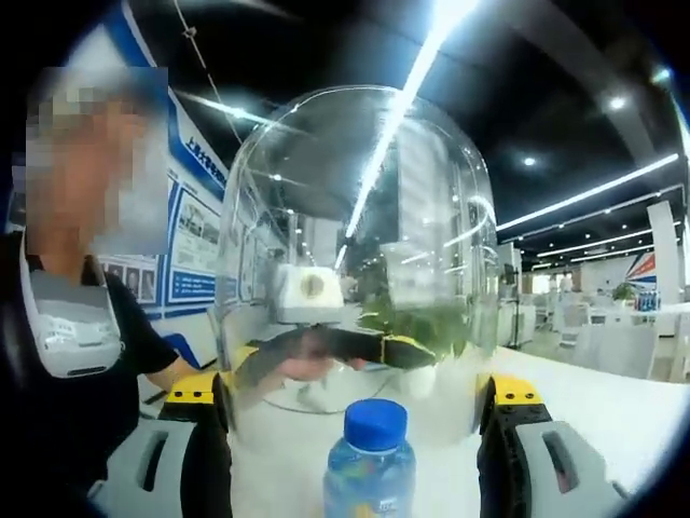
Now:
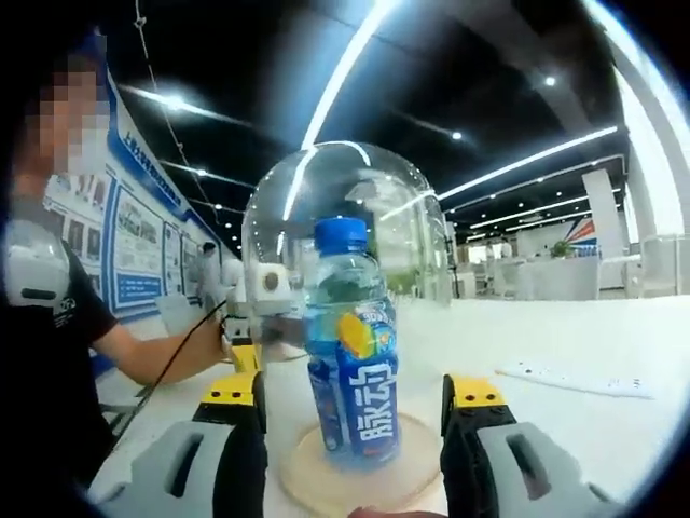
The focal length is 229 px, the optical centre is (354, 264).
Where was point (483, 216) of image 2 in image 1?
[551, 245]
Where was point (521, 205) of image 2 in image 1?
[587, 236]
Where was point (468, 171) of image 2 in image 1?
[537, 197]
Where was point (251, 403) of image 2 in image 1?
on the gripper
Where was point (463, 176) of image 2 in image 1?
[533, 203]
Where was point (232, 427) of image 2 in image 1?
on the gripper
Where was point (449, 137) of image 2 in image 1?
[519, 161]
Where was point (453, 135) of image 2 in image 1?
[523, 159]
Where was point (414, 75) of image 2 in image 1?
[482, 93]
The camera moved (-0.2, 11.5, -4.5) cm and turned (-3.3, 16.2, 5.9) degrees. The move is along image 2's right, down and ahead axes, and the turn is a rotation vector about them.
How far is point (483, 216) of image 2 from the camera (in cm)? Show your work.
Same point in image 1: (551, 245)
Lens distortion: too large to triangulate
Depth by eye ≈ 495.4 cm
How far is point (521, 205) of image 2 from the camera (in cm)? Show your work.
Same point in image 1: (587, 236)
Lens distortion: too large to triangulate
Depth by eye ≈ 417.9 cm
